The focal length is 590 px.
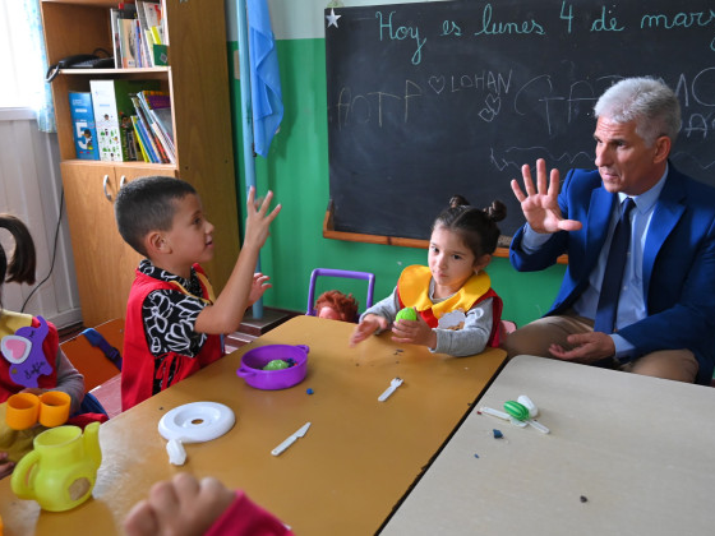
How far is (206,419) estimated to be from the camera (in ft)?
3.85

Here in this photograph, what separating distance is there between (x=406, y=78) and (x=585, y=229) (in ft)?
4.69

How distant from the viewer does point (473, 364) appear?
4.81ft

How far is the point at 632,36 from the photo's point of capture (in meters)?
2.56

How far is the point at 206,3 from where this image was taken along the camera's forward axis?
3356 mm

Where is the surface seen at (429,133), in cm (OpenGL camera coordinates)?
(38, 71, -310)

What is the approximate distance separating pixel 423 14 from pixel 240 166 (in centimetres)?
146

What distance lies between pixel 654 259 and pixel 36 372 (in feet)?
5.98

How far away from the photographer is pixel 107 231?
138 inches

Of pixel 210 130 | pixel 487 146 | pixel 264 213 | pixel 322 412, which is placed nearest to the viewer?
pixel 322 412

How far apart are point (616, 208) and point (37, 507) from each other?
1.88 meters

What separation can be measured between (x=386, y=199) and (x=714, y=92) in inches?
65.3

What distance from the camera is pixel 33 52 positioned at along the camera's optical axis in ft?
11.2

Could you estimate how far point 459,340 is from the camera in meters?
1.50

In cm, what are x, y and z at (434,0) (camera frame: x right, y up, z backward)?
(39, 134, -294)

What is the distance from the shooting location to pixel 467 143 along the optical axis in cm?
302

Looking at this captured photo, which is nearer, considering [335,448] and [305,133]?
[335,448]

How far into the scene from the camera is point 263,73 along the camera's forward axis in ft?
11.0

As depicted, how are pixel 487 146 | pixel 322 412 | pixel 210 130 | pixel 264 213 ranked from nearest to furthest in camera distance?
pixel 322 412 → pixel 264 213 → pixel 487 146 → pixel 210 130

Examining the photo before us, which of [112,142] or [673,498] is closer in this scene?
[673,498]

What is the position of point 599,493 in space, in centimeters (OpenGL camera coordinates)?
(40, -37, -96)

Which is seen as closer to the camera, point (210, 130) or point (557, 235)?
point (557, 235)

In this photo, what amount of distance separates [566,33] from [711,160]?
34.2 inches
